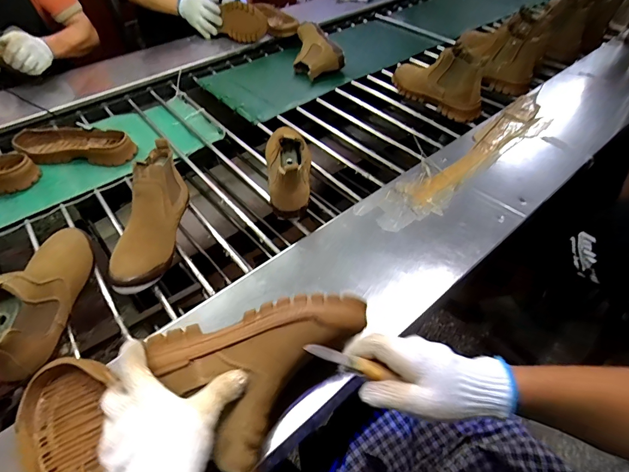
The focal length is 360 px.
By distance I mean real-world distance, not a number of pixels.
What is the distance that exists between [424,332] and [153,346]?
105.8 cm

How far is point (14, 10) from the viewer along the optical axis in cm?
113.5

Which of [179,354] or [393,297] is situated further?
[393,297]

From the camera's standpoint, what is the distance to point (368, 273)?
23.32 inches

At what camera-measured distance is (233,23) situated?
1230mm

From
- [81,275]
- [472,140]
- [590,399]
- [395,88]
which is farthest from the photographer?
[395,88]

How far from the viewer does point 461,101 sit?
915 mm

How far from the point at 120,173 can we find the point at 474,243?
0.774 metres

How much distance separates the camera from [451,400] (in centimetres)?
35.4

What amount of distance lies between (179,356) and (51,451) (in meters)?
0.193

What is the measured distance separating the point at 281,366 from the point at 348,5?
5.232ft

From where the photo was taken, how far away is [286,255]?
62.2 cm

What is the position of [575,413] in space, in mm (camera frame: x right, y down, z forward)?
(271, 185, 375)

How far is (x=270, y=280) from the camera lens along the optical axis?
589 millimetres

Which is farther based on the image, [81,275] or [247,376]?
[81,275]

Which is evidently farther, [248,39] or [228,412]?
[248,39]

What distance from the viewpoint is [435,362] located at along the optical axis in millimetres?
364

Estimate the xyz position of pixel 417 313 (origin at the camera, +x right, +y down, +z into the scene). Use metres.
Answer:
(0.157, 0.118, 0.548)

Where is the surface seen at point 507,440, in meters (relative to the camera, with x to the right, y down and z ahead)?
(0.265, 0.281, 0.497)

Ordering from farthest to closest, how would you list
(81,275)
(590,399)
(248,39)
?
(248,39) > (81,275) > (590,399)

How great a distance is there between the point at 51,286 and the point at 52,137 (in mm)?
560

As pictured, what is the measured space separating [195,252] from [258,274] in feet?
1.906

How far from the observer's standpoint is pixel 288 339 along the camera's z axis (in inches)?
16.28
